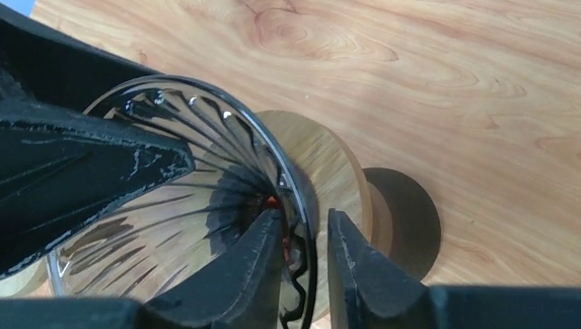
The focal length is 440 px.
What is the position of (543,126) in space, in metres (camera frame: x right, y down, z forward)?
(0.159, -0.024, 0.266)

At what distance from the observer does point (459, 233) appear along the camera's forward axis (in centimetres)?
28.5

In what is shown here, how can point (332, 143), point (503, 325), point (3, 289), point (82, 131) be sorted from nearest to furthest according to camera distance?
point (503, 325) → point (82, 131) → point (332, 143) → point (3, 289)

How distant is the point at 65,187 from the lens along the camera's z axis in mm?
147

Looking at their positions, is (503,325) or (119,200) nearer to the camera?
(503,325)

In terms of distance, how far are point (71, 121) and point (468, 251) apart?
0.24 metres

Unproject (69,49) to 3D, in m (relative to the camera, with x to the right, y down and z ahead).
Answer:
(-0.088, -0.046, 0.177)

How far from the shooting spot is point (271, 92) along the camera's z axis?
0.39 m

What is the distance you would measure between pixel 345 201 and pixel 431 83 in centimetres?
17.3

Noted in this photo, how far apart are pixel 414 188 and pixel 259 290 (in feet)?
0.78

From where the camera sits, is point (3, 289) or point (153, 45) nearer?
point (3, 289)

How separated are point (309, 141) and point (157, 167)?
64 mm

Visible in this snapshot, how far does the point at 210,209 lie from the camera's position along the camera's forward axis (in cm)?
19.0

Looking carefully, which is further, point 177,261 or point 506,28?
point 506,28

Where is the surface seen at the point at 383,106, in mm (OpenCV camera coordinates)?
(71, -44, 327)

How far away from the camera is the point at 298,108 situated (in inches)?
14.52

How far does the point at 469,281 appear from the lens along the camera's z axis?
0.28 m

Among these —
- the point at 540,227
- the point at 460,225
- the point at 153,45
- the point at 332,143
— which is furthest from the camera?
the point at 153,45

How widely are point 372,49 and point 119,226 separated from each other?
0.786 ft

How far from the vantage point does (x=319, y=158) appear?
0.18 m

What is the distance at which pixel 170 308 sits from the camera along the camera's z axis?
0.07m

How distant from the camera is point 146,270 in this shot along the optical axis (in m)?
0.18

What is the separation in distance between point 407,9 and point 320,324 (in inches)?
9.77
